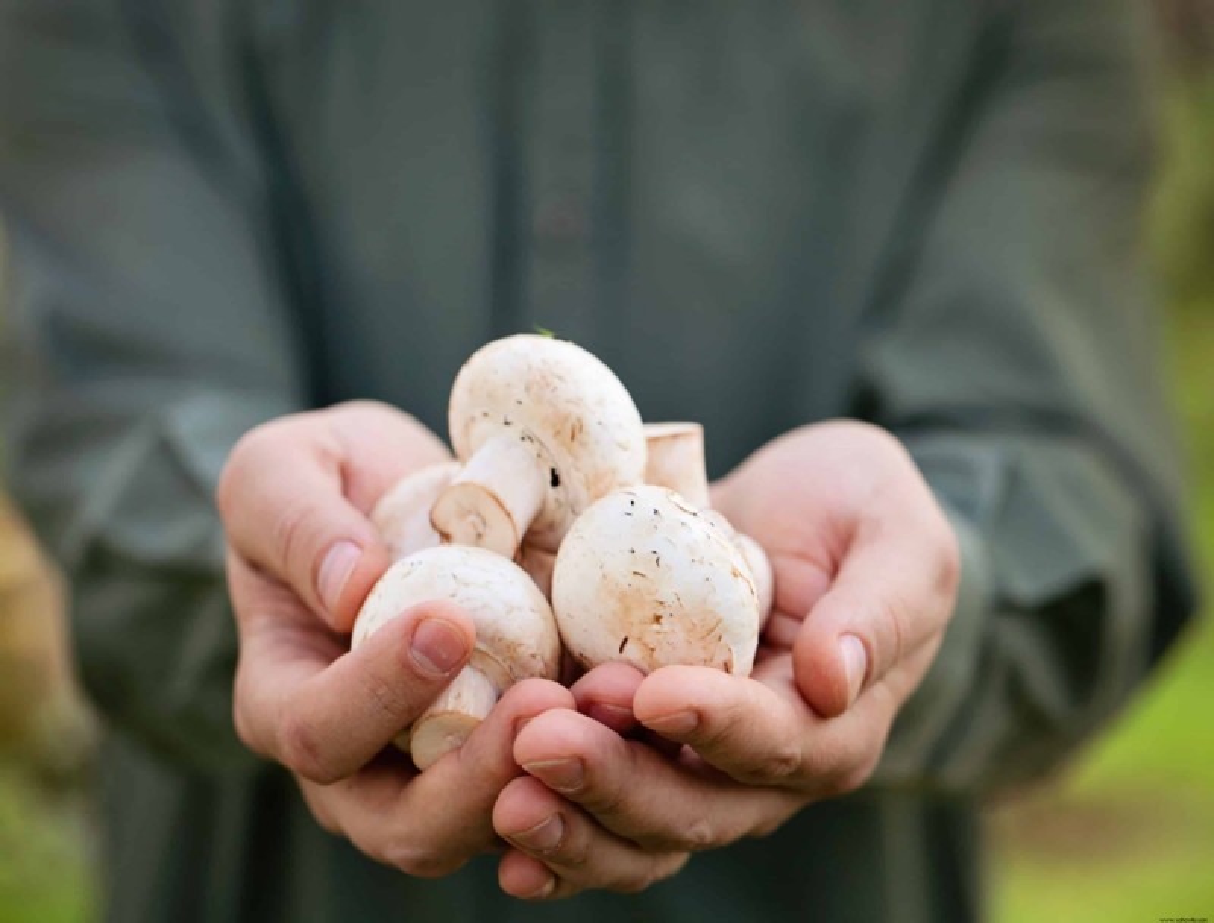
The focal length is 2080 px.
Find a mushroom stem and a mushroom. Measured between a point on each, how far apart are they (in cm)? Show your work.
Mushroom stem: pixel (492, 497), depth: about 50.6 cm
Mushroom: pixel (496, 635), depth: about 48.4 cm
Gap in the image plane: about 3.2 cm
Depth gap = 50.6 - 48.4 = 2.2 cm
Distance = sqrt(gap in the image plane^2 + depth gap^2) = sqrt(3.2^2 + 2.2^2) = 3.9 cm
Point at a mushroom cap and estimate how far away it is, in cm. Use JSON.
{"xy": [551, 421], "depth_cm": 51.6}
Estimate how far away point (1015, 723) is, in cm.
66.2
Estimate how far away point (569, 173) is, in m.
0.69
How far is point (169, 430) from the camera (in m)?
0.65
